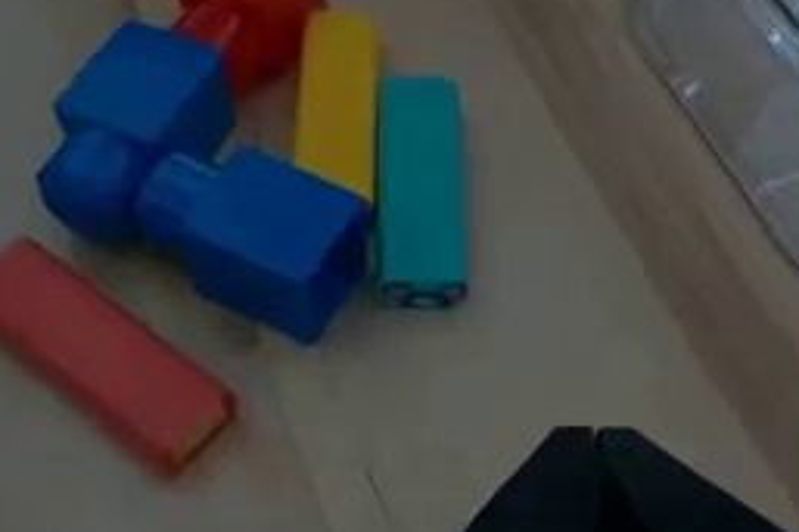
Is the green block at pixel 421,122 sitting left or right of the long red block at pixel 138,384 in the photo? right
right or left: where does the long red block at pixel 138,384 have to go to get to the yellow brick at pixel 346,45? right
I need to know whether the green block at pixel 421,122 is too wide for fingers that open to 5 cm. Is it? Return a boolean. false
